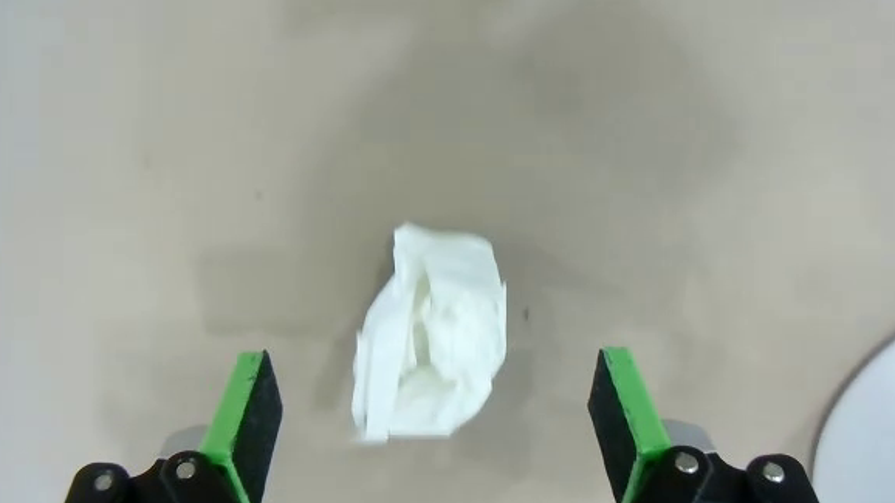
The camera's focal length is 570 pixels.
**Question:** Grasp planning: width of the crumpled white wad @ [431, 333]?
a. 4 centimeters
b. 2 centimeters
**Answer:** a. 4 centimeters

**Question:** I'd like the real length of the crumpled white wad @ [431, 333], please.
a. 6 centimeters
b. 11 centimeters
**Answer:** a. 6 centimeters

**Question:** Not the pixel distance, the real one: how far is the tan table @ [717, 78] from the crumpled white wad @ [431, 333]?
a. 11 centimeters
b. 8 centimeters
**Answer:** a. 11 centimeters

